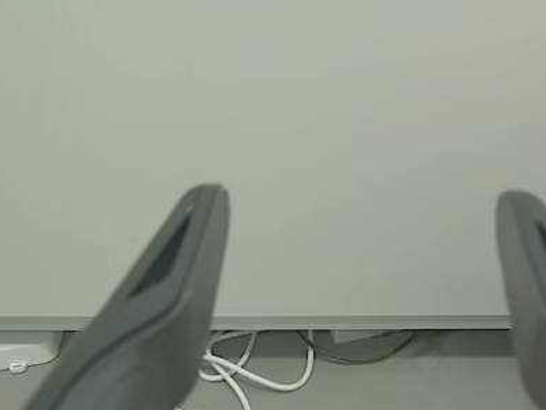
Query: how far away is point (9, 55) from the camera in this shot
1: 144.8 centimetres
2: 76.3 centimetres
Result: 2: 76.3 centimetres
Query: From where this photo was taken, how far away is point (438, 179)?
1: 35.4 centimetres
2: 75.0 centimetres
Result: 2: 75.0 centimetres
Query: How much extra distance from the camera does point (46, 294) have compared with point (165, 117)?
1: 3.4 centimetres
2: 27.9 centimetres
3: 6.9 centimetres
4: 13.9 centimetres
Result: 4: 13.9 centimetres
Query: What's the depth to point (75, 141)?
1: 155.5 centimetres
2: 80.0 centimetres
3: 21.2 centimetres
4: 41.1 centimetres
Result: 2: 80.0 centimetres
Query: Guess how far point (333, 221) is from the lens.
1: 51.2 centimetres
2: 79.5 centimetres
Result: 2: 79.5 centimetres
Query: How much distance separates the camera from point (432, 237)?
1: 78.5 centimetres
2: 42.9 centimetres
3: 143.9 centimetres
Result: 1: 78.5 centimetres
